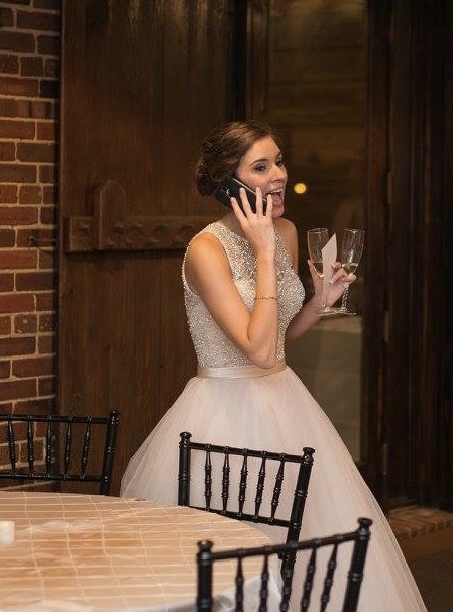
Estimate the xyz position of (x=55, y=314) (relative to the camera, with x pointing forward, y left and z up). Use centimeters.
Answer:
(433, 58, -3)

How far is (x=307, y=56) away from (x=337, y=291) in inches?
76.6

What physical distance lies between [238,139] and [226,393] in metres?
0.73

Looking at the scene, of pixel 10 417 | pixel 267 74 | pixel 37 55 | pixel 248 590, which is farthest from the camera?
pixel 267 74

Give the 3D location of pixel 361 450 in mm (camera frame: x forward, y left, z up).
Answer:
(5688, -604, -647)

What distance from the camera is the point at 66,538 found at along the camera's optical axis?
2.65 m

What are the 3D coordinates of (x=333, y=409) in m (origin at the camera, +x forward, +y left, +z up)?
(5.58, -0.47, -0.45)

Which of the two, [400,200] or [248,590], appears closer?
[248,590]

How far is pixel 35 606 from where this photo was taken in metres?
2.18

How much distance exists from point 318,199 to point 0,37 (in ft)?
5.67

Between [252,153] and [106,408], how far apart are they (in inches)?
49.4

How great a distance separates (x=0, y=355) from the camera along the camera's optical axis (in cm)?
421

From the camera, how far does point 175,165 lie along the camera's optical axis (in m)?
4.63

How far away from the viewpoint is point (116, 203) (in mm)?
4426

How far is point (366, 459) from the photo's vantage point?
5.68 meters

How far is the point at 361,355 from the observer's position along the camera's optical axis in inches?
223

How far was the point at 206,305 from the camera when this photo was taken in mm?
3512

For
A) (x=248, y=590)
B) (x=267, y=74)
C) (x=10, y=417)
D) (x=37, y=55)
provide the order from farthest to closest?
(x=267, y=74) → (x=37, y=55) → (x=10, y=417) → (x=248, y=590)

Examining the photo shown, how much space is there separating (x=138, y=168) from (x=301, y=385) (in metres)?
1.16

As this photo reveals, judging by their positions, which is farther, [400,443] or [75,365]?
[400,443]

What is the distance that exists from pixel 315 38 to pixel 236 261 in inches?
78.2

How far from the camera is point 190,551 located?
257cm

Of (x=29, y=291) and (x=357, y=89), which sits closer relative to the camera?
(x=29, y=291)
